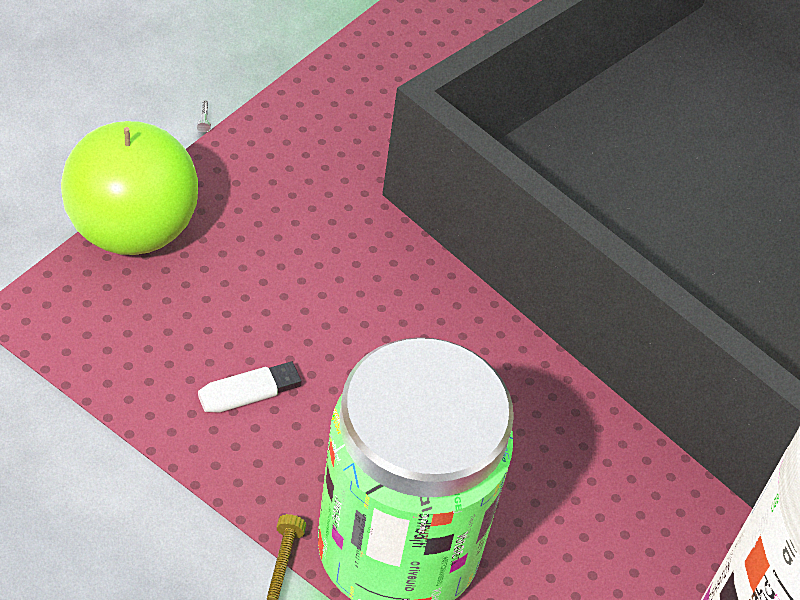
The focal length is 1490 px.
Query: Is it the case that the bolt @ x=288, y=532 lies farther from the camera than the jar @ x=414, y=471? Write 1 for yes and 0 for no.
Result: 1
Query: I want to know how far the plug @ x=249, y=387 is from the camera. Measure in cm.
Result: It's 66.7cm away.
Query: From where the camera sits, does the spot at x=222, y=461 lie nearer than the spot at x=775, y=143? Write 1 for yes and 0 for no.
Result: 1
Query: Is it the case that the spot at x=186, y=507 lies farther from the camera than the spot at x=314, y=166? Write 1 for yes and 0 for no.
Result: 0
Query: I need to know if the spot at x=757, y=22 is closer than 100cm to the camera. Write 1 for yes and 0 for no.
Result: 1
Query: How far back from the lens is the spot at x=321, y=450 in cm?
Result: About 65.9cm.
